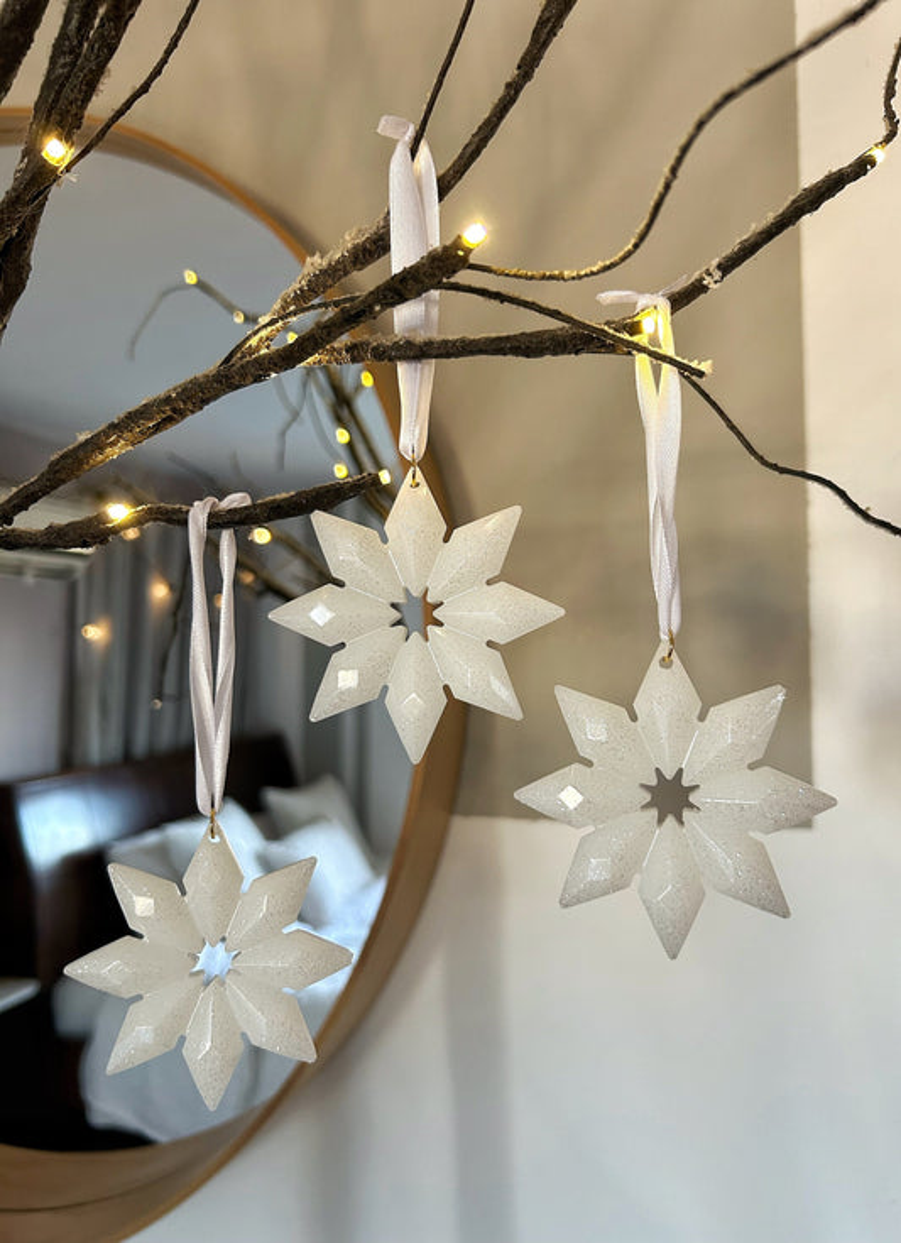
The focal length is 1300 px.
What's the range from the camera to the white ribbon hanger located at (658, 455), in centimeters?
roughly 40.8 centimeters
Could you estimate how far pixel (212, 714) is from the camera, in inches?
roughly 16.4 inches
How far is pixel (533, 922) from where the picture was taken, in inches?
roughly 23.2 inches
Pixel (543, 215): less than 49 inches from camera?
yes
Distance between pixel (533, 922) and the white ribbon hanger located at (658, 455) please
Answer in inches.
roughly 10.4 inches
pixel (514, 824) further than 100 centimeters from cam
no
